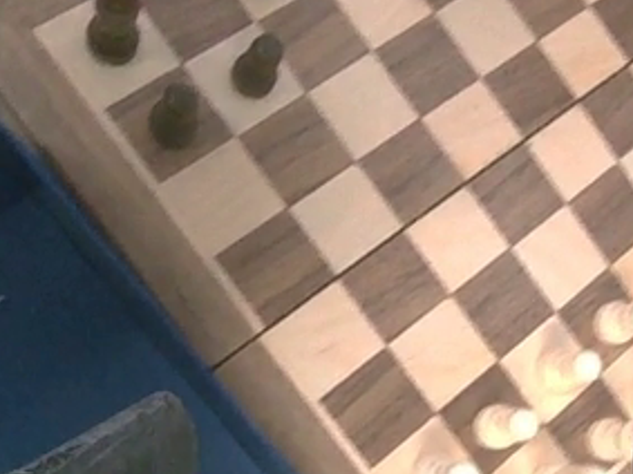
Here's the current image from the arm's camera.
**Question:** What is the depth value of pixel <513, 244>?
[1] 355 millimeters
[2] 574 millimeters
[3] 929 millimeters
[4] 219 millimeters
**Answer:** 1

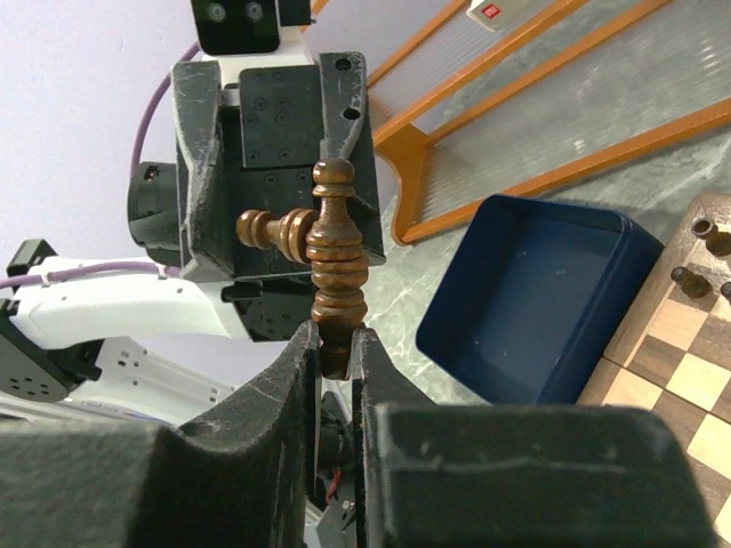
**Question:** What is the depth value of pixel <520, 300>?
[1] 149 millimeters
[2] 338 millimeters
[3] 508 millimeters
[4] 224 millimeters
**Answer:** 3

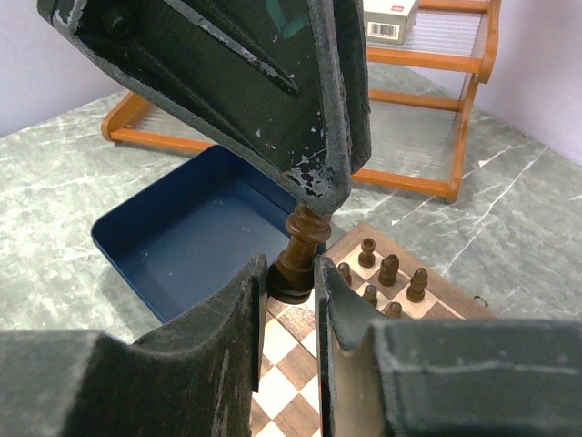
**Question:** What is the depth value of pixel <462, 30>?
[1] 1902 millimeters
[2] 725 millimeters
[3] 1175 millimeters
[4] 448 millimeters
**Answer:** 4

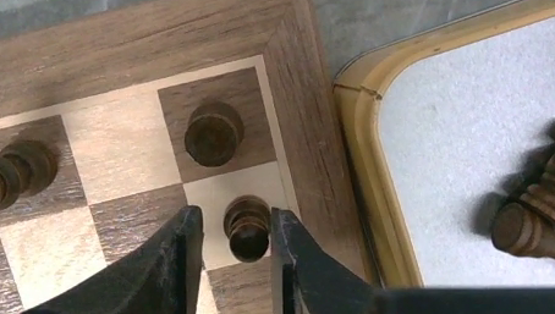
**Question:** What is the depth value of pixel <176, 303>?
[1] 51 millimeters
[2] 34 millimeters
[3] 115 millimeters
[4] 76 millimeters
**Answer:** 3

